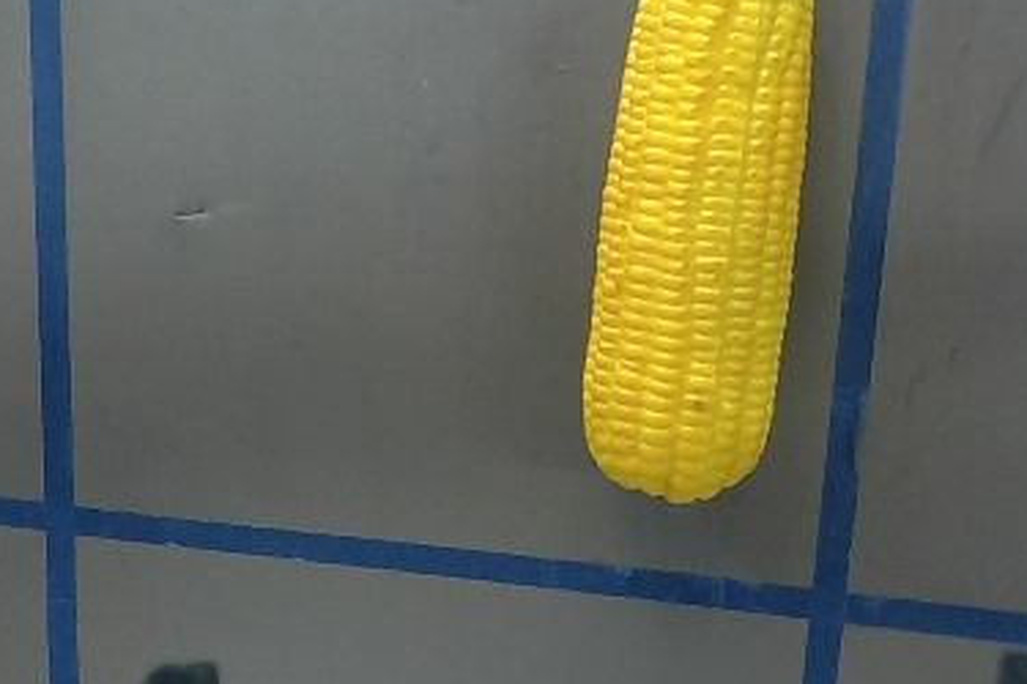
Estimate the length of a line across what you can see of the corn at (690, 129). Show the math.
Real size ~ 4.7 cm
Opposite edges: (617, 121), (805, 142)
Size in the image = sqrt((805 - 617)**2 + (142 - 121)**2) = 189 px
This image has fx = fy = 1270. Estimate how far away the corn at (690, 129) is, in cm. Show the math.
Distance from the camera = focal length * real size / size in the image = 1270 * 4.7 / 189 = 31.6 cm
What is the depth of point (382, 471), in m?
0.382
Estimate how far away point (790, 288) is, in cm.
32.5
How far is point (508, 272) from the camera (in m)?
0.365
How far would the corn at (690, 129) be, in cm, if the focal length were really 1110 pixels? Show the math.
Distance from the camera = focal length * real size / size in the image = 1110 * 4.7 / 189 = 27.6 cm
